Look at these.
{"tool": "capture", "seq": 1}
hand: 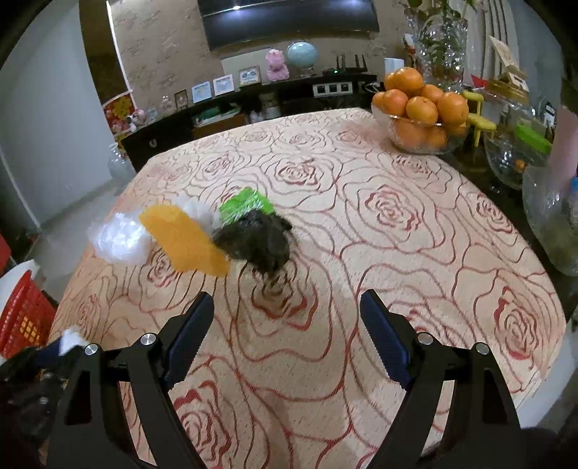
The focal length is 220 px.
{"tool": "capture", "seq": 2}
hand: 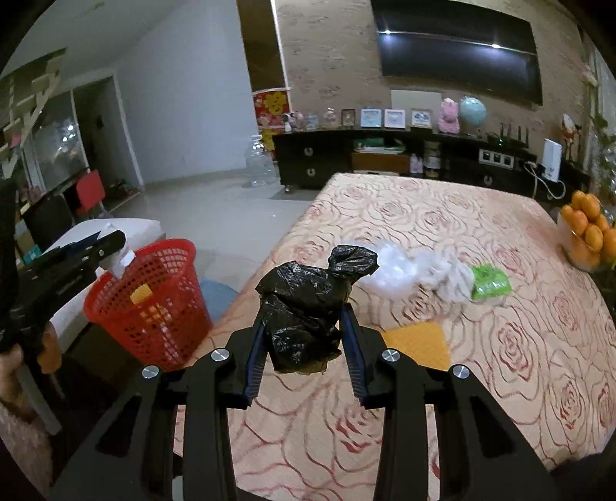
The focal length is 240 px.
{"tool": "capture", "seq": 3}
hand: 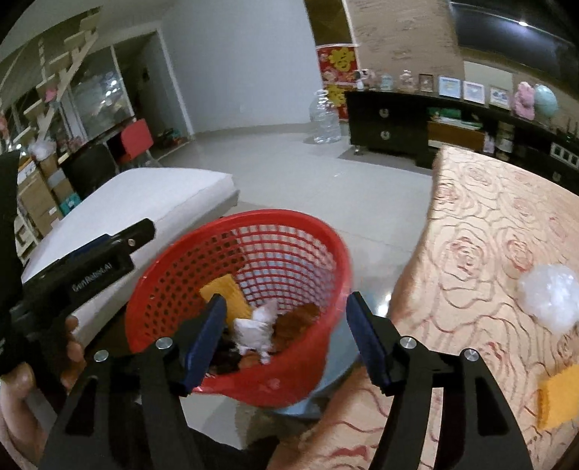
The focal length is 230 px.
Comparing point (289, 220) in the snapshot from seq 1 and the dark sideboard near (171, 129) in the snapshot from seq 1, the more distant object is the dark sideboard near (171, 129) in the snapshot from seq 1.
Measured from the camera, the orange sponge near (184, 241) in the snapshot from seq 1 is 16.4 cm away.
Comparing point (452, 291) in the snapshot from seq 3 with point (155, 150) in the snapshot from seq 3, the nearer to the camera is point (452, 291) in the snapshot from seq 3.
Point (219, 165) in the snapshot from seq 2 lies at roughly 228.7 cm from the camera.
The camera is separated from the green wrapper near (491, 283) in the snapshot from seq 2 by 23.7 cm.
